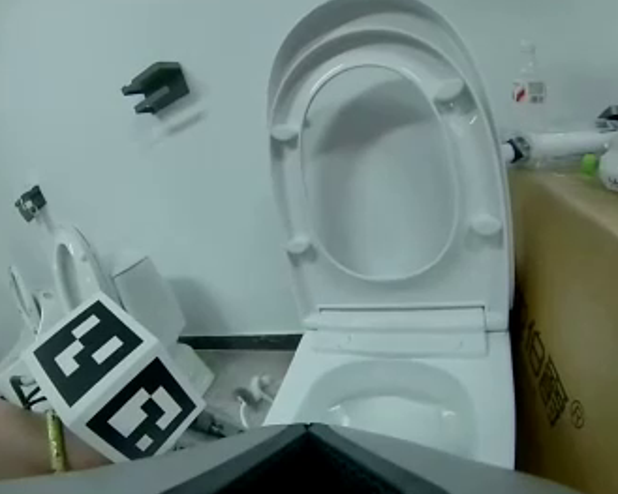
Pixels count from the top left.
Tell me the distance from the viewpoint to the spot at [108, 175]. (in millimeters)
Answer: Looking through the camera, the spot at [108, 175] is about 1018 millimeters away.
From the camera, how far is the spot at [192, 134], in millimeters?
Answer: The spot at [192, 134] sits 838 millimeters from the camera.
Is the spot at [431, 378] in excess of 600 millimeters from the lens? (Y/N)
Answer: N
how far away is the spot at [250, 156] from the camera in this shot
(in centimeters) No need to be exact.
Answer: The distance between the lens and the spot at [250, 156] is 81 centimeters.
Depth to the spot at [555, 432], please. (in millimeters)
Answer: From the viewpoint of this photo, the spot at [555, 432] is 256 millimeters away.
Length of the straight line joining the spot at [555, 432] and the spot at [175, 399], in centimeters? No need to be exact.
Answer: The estimated distance from the spot at [175, 399] to the spot at [555, 432] is 45 centimeters.
